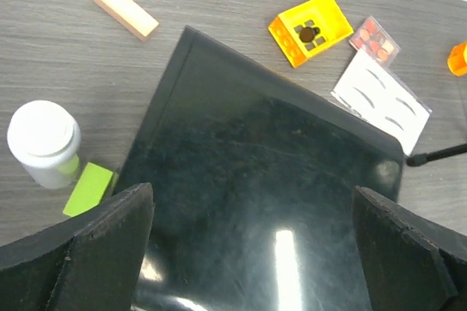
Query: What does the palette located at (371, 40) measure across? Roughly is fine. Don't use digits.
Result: Seventy-one millimetres.
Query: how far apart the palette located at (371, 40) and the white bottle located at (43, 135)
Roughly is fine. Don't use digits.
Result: Four hundred seventy-four millimetres.
